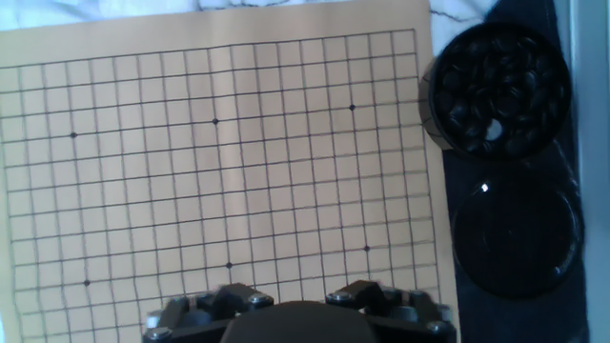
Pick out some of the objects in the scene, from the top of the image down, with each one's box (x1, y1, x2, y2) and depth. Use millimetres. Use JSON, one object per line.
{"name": "black bowl", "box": [419, 23, 571, 162], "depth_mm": 395}
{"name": "black round lid", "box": [452, 173, 581, 298], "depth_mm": 433}

